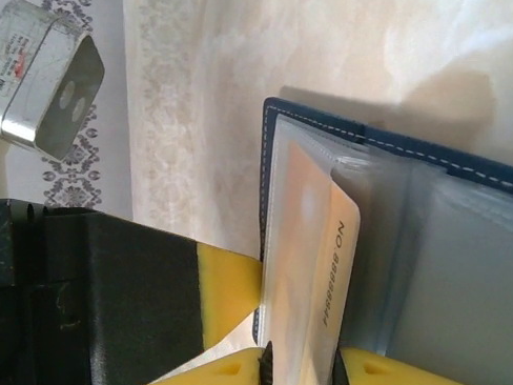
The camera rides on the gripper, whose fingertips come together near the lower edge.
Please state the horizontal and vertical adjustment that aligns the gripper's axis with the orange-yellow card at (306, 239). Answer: 0.001 m to the right and 0.021 m up
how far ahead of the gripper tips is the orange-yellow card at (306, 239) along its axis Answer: 0.022 m
